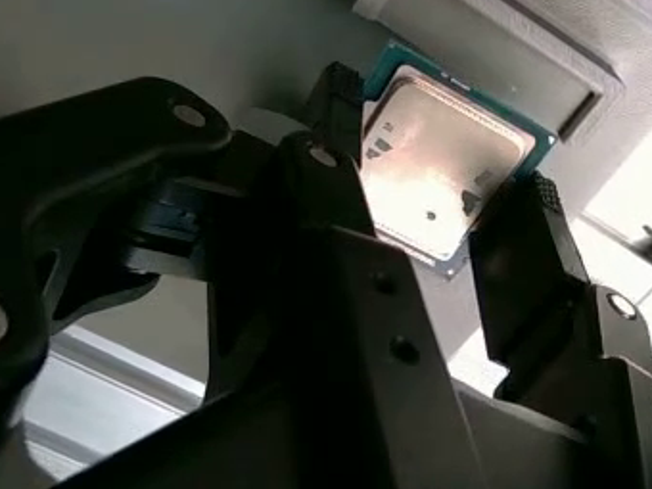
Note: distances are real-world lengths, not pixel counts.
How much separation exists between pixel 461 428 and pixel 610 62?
116mm

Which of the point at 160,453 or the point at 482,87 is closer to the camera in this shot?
the point at 160,453

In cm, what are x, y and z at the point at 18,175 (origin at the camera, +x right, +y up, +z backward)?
(-3.3, 0.8, -8.5)

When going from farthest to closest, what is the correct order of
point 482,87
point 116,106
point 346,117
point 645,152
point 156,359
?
point 156,359, point 645,152, point 482,87, point 346,117, point 116,106

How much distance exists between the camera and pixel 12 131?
91 millimetres

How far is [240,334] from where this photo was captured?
10.4 centimetres

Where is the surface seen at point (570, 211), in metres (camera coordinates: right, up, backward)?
(0.060, 0.008, -0.183)

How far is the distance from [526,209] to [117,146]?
0.266 feet

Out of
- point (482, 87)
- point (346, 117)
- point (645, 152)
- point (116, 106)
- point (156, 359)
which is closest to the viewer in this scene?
point (116, 106)

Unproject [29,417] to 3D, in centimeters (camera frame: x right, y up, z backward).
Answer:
(-9.1, -5.3, -24.4)

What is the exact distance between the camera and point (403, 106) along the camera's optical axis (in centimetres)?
14.1

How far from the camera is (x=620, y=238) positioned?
197 millimetres

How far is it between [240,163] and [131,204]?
0.061 ft

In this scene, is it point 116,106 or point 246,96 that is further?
point 246,96

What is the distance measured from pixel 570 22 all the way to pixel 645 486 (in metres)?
0.11

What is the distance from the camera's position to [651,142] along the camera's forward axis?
18.1 centimetres

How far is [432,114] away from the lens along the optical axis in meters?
0.14

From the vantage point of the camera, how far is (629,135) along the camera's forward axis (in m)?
0.17

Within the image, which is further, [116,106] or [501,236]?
[501,236]

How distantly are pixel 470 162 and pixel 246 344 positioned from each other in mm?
66

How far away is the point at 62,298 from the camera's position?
0.10 metres

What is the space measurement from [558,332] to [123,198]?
71mm

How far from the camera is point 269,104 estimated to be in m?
0.17
